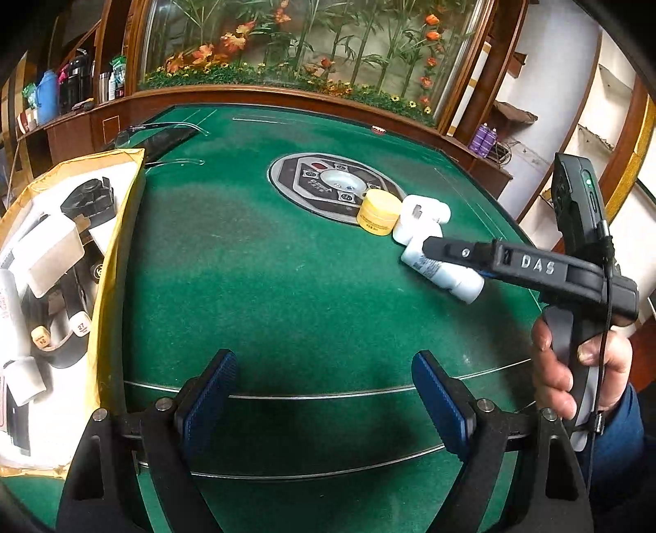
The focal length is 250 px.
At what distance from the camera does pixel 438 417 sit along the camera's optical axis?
0.264 feet

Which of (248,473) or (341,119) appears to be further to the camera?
(341,119)

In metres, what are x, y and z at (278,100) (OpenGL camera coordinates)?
(-0.226, 0.900, -0.986)

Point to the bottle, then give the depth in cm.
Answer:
(442, 275), 20.9 cm

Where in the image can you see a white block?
(53, 258)

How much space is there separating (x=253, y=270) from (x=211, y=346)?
67mm

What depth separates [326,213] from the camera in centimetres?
25.2

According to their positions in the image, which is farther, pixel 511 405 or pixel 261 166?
pixel 261 166

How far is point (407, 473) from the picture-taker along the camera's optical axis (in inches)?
4.27

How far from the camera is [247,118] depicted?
446 mm

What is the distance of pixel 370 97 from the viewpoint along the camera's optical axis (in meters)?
1.079

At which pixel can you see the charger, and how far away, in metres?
[422,213], 0.251 metres

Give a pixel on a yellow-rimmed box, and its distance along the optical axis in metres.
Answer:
(119, 254), 0.117 metres

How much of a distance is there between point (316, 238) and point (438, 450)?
0.194 m

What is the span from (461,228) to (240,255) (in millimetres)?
306

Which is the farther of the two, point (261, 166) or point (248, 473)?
point (261, 166)

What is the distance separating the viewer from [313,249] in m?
0.211

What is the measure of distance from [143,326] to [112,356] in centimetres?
4.1

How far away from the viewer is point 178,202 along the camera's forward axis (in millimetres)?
212

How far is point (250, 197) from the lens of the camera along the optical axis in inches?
9.49

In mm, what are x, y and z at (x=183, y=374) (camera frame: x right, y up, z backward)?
(-79, -51, -119)
